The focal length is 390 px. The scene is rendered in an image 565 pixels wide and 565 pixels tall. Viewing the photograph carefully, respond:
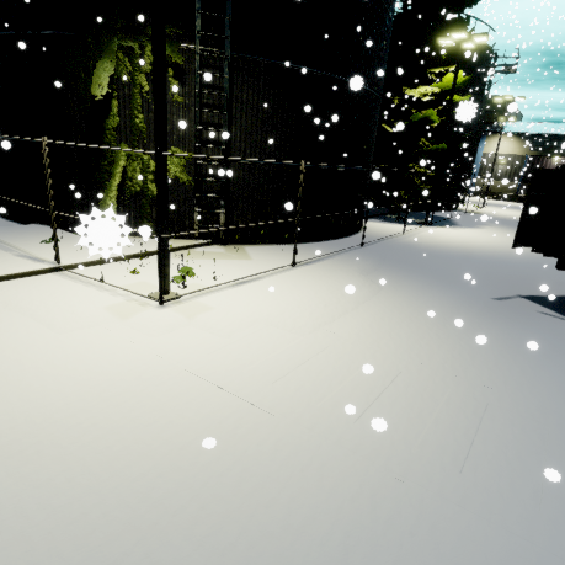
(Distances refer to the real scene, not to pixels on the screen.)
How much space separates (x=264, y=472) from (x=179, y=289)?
5938 millimetres

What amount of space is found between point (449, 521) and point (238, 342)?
4.47 m

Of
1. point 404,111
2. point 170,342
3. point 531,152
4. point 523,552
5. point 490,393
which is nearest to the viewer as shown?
point 523,552

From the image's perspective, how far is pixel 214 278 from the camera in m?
10.0

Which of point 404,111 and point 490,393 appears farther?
point 404,111

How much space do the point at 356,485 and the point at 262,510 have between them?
3.55 feet

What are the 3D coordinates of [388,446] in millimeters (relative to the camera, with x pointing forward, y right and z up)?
(4894, 1345, -2086)

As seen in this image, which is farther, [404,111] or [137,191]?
[404,111]

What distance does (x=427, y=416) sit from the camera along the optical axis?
18.2 ft

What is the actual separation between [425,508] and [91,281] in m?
8.56

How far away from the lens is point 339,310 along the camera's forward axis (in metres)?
9.15

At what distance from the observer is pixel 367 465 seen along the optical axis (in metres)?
4.52

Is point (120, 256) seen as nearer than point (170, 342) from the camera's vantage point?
No

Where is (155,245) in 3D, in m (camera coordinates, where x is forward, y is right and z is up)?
(12.80, -4.06, 1.16)

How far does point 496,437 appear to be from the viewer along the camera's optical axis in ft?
17.1

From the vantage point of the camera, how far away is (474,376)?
6.79 meters

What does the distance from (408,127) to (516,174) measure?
37.8 metres

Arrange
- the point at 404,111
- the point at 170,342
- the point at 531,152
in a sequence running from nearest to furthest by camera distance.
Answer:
the point at 170,342 < the point at 404,111 < the point at 531,152

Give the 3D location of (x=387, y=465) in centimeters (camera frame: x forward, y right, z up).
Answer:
(456, 124, -218)

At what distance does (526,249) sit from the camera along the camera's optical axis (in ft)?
63.8

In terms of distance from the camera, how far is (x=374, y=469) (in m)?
4.47

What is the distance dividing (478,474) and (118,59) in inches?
543

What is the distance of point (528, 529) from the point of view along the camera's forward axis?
3841 mm
